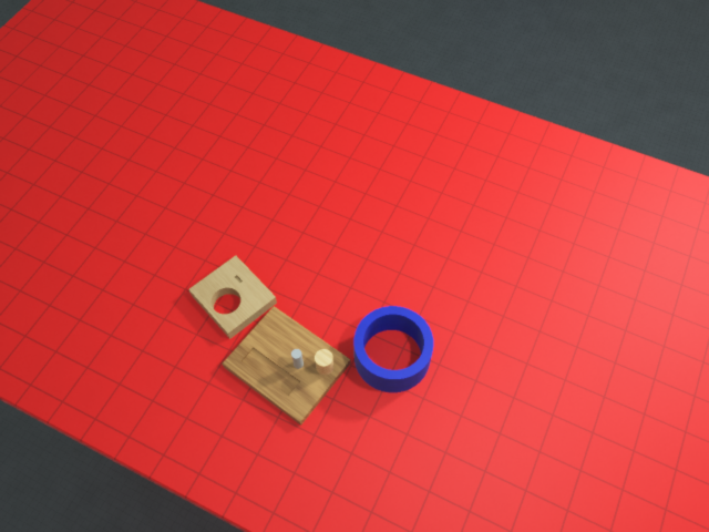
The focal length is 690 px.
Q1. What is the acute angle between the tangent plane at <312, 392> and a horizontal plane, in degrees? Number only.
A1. 1

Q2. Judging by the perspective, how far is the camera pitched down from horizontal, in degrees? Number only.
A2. 60

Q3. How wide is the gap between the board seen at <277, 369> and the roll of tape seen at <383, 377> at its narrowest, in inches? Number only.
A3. 0.2

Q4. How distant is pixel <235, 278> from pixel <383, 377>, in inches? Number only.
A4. 10.0

